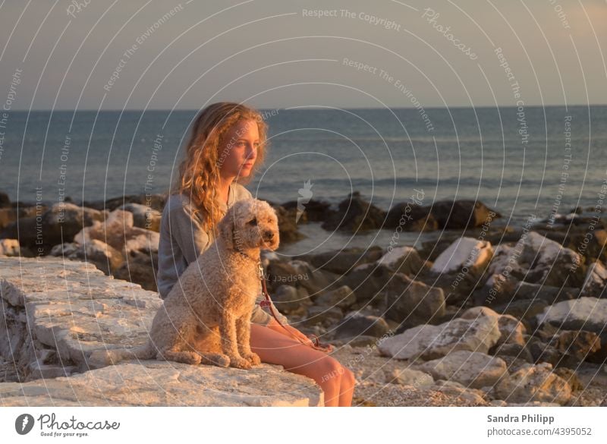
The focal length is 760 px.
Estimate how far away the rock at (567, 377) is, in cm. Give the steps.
Opposite edges: (560, 367), (581, 390)
True size ~ 34.2 cm
Apparent size = sqrt((581 - 560)**2 + (390 - 367)**2) = 31 px
Depth = focal length * true size / apparent size = 760 * 34.2 / 31 = 838.5 cm
